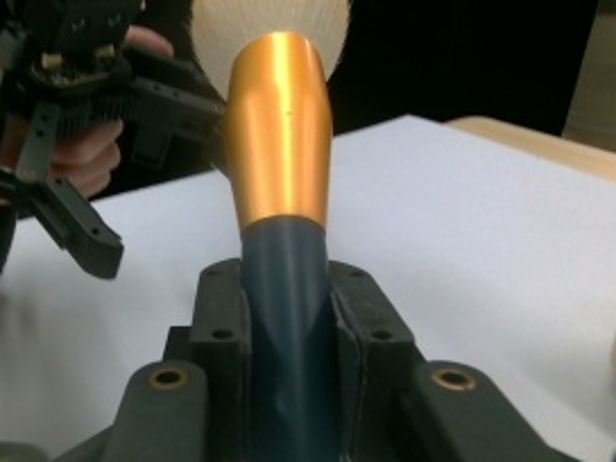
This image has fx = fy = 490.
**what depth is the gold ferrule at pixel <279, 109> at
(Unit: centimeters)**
~8.8 centimeters

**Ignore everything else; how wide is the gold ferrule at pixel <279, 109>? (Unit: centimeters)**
~2.0 centimeters

